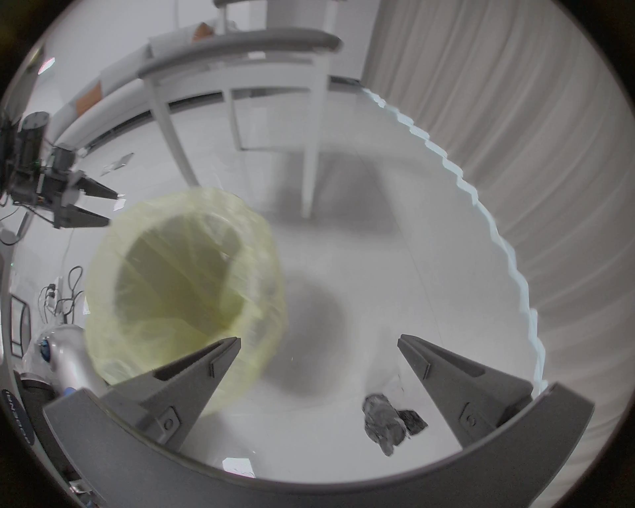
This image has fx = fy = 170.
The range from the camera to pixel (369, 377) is 0.34 metres.
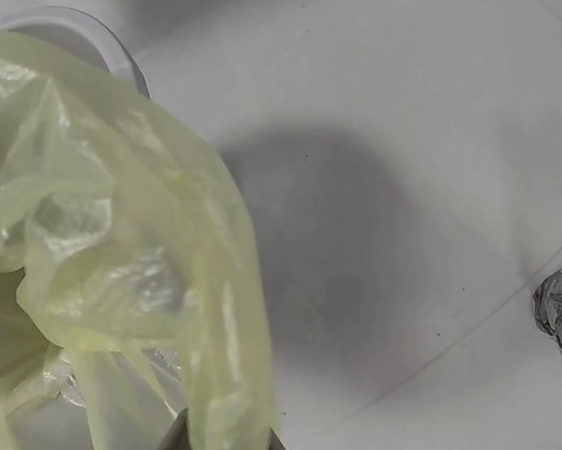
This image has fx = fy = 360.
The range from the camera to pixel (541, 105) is 0.34 metres.
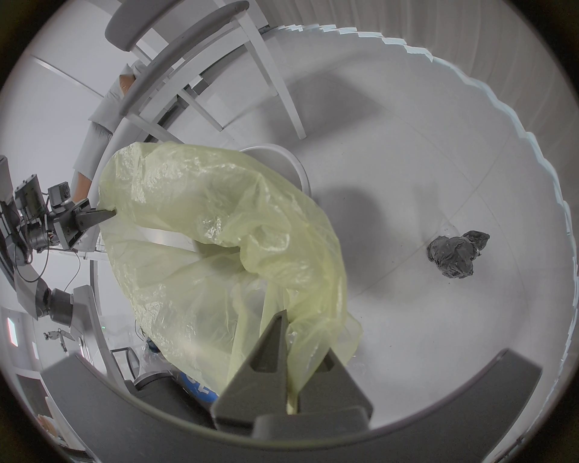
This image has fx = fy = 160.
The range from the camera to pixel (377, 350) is 0.31 metres.
